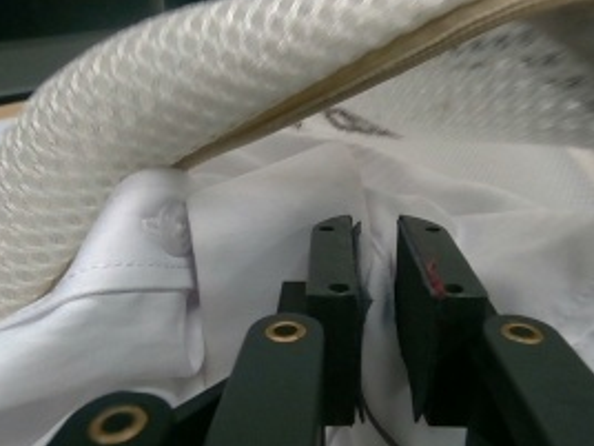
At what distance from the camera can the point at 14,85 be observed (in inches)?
57.33

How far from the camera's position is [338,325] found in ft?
0.25

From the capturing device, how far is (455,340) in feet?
0.23

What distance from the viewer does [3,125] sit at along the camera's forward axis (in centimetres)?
37.0

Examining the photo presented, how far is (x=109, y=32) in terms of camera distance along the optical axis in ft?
5.01

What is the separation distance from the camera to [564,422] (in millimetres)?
48

